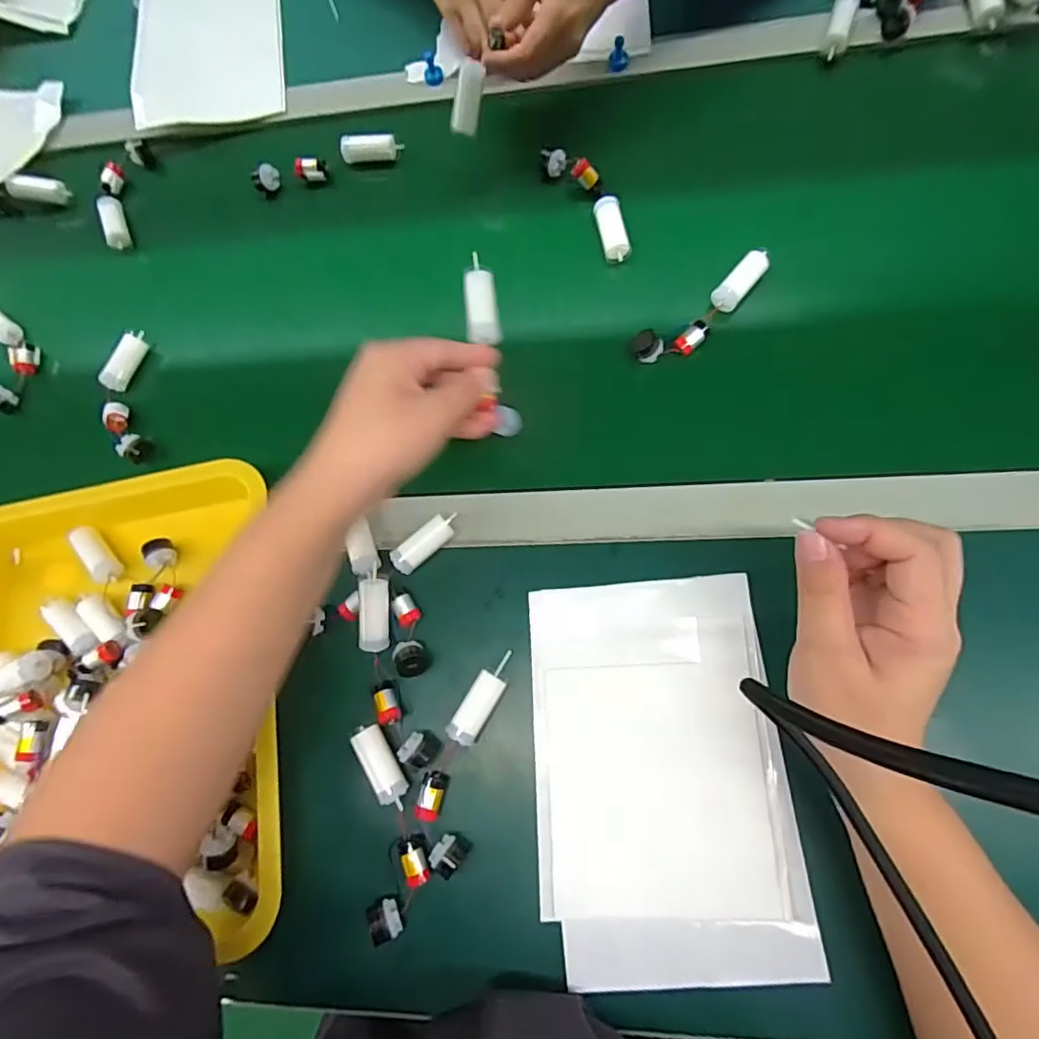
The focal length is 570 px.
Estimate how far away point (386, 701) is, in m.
0.385
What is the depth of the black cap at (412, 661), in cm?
39.6
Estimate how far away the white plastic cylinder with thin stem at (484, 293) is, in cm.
39.7
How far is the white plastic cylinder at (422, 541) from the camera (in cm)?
41.9
